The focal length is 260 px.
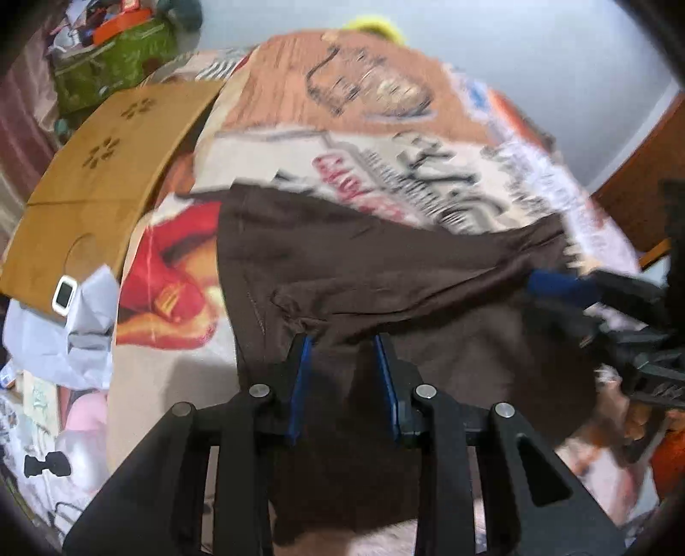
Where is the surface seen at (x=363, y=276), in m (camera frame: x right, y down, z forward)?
(0.010, 0.001, 0.141)

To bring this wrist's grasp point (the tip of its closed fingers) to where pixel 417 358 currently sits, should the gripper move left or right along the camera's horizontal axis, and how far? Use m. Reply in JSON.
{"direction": "right", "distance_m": 0.039}

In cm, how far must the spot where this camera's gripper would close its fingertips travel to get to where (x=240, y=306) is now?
5.9

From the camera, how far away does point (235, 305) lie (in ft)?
0.442

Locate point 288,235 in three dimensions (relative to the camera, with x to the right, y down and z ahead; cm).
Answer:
(-3.1, -2.2, 14.4)

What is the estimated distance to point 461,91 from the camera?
43.2 centimetres

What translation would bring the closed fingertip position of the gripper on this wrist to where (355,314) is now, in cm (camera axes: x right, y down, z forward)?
(0.6, -1.4, 0.5)

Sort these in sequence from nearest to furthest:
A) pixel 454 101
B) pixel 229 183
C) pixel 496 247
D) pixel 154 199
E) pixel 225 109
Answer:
pixel 496 247, pixel 229 183, pixel 154 199, pixel 225 109, pixel 454 101

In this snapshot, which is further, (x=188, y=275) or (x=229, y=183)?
(x=229, y=183)

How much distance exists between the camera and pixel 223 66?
466mm

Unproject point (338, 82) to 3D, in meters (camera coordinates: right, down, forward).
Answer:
(-0.010, -0.327, 0.359)

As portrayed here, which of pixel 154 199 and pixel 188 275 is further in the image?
pixel 154 199

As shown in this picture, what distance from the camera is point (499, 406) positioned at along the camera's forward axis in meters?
0.064

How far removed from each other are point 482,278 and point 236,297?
143 mm

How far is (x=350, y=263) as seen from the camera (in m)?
0.145

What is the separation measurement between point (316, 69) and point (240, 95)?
0.146m

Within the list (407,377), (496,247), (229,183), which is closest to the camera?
(407,377)

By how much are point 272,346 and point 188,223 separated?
10.6 centimetres

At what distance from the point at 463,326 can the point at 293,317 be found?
97 mm

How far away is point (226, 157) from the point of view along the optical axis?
0.800 feet

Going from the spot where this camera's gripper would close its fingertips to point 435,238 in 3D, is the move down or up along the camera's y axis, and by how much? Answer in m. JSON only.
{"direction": "up", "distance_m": 0.058}

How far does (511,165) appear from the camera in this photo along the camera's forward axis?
0.314 metres

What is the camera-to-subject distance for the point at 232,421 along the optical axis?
0.060 m

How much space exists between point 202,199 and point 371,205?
0.459 feet

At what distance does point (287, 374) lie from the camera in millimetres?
88

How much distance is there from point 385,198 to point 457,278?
133 mm
